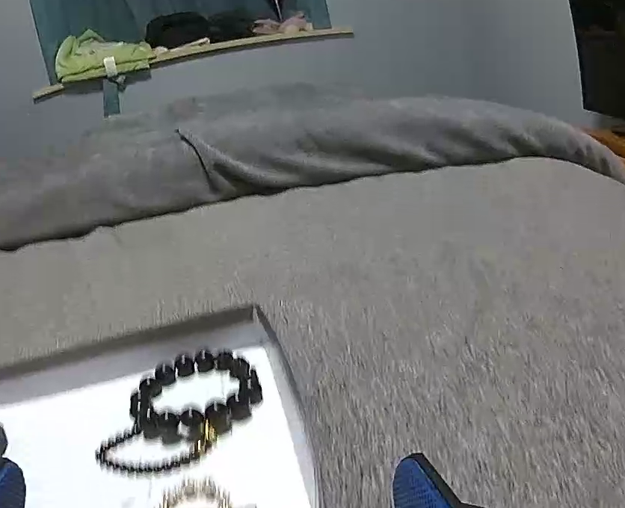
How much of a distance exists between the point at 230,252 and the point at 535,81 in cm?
181.4

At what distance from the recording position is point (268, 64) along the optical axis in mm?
2187

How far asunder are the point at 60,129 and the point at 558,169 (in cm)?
217.9

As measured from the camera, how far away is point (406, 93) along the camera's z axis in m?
2.351

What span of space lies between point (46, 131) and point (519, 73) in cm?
230.0

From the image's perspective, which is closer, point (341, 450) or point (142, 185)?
point (341, 450)

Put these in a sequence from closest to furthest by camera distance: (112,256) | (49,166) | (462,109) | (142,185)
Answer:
(112,256)
(142,185)
(462,109)
(49,166)

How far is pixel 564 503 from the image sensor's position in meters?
0.172

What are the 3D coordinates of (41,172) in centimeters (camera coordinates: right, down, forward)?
(-54.1, -19.1, 82.3)

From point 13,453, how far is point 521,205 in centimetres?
60.3

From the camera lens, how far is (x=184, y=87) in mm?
2138

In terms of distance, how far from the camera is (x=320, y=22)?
2.195 meters

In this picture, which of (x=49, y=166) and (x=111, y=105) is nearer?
(x=49, y=166)

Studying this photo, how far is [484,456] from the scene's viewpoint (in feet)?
0.690

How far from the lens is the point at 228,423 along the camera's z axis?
25.1cm

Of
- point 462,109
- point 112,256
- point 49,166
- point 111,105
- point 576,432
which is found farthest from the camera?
point 111,105

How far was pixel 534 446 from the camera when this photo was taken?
0.210 m

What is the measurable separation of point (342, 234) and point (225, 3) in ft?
8.462

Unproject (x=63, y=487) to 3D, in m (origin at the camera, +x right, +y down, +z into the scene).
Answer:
(-0.142, 0.135, 0.214)

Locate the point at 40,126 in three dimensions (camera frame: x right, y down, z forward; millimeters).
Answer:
(-1323, -712, 1996)

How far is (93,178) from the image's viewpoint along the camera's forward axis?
727 mm

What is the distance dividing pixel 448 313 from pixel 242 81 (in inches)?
82.71

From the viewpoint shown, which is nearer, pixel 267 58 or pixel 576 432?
pixel 576 432
